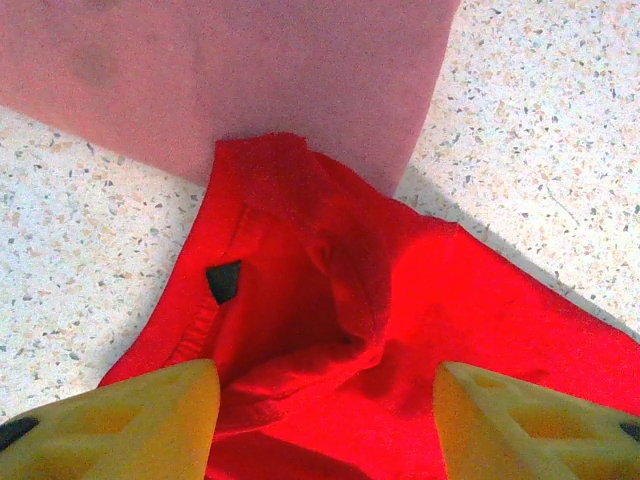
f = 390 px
Q1. Assuming the red t-shirt at (300,290) stays put, should the pink t-shirt at (250,70) be carried down or up in the picture to reach it?
A1. Down.

Q2. which direction should the gripper slide sideways so it gets closer to the pink t-shirt at (250,70)?
A2. Left.

Q3. Along the horizontal axis, is the gripper to the left of the red t-shirt at (300,290)? Write 1 for yes and 0 for no.
A3. 0

